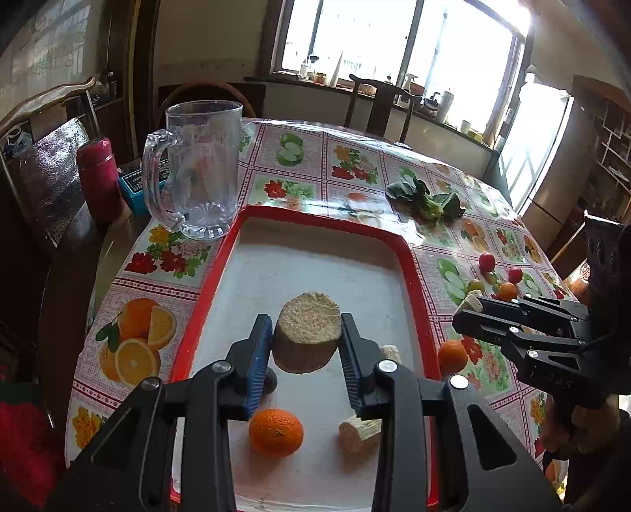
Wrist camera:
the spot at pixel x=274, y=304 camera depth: 0.23 metres
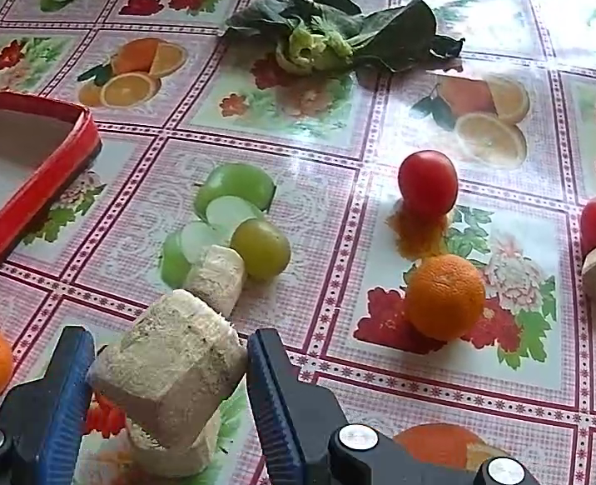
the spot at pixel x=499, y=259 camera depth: 0.24 metres
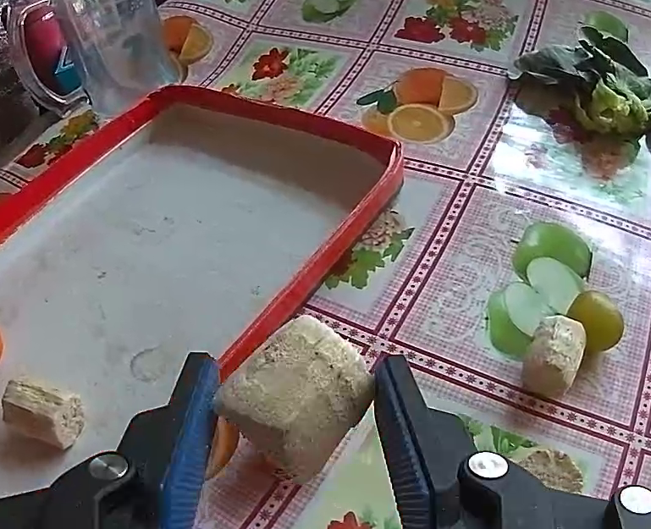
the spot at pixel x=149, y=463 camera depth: 0.08 metres
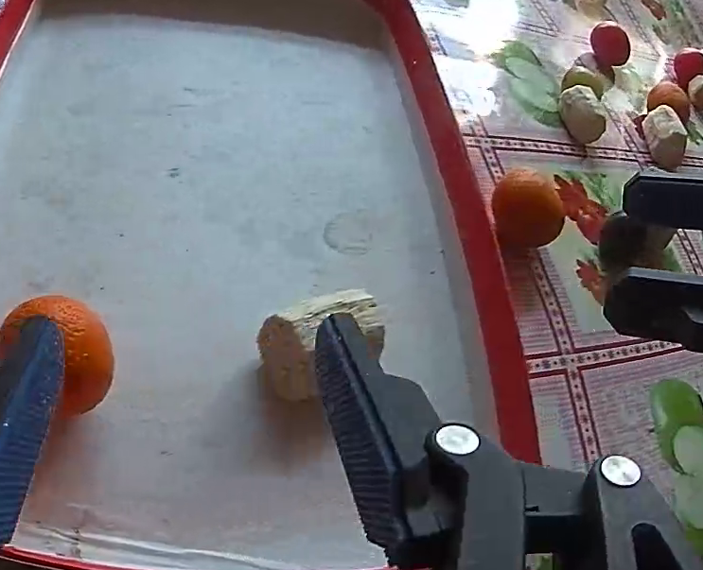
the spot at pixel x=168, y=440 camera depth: 0.17 metres
